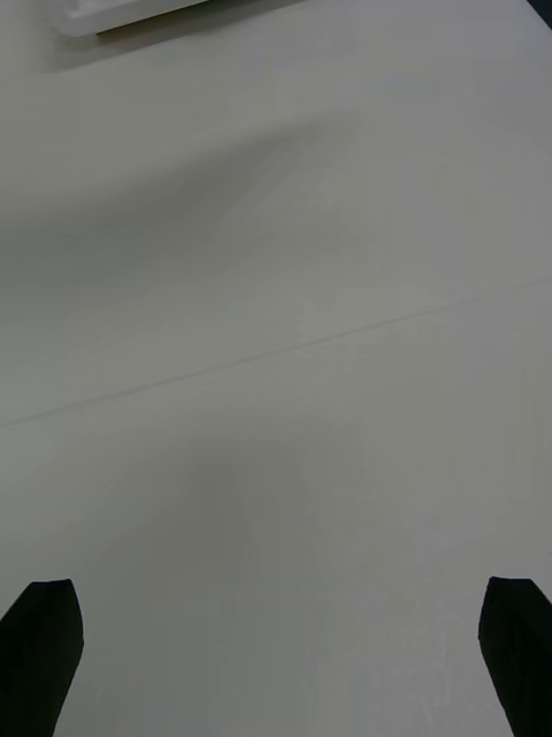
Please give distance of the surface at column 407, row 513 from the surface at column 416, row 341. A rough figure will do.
Roughly 5in in a straight line.
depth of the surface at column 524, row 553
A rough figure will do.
Estimated at 11in.
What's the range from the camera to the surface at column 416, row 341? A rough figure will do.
The depth is 14in.
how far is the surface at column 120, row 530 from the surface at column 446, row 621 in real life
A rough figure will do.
It comes to 9in.
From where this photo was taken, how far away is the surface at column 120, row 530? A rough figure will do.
I'd estimate 12in.
